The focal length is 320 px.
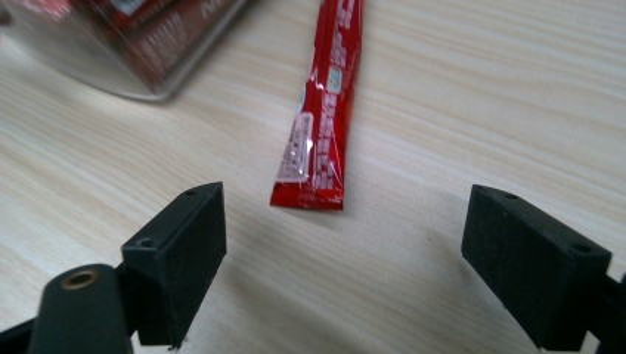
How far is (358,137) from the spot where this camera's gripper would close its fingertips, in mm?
29

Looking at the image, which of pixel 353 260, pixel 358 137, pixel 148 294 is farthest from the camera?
pixel 358 137

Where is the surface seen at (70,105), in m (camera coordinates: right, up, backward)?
(-0.103, 0.031, -0.136)

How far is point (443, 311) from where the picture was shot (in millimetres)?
98

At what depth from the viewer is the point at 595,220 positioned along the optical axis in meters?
0.110

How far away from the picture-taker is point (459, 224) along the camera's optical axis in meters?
0.110

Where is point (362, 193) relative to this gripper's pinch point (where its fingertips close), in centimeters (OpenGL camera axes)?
(0.9, 0.2, -0.3)

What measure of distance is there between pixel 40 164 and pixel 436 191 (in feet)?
0.494

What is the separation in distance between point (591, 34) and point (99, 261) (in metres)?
0.228

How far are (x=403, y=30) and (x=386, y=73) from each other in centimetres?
3.0

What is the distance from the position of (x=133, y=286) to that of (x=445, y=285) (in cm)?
8.7

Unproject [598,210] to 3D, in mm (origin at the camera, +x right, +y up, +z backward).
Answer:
(101, -11, -112)

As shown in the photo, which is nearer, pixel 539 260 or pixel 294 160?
pixel 539 260

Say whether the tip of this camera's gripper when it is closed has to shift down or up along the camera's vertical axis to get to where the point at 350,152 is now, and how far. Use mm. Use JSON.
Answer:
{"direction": "up", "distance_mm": 18}

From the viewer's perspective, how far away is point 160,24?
0.114 m

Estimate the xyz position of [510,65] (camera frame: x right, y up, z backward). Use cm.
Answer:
(8.9, 5.0, -14.2)

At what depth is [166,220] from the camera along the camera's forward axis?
0.068m

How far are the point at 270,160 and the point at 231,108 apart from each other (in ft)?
0.101

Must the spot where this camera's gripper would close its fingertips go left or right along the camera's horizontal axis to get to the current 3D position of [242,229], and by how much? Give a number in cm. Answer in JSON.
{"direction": "left", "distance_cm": 3.3}

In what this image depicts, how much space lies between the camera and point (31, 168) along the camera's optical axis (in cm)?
12.2

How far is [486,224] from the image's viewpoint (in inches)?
3.19

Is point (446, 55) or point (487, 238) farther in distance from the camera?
point (446, 55)

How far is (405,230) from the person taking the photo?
0.358 ft

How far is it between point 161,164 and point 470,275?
11.6cm

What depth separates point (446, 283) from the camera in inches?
3.99

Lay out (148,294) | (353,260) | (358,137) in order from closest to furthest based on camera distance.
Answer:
(148,294), (353,260), (358,137)

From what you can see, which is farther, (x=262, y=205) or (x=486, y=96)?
(x=486, y=96)
